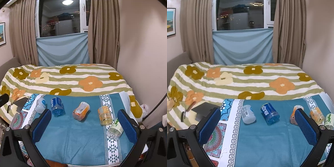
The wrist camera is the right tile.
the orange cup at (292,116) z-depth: 36.2 cm
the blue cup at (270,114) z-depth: 36.6 cm
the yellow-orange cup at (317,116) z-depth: 34.3 cm
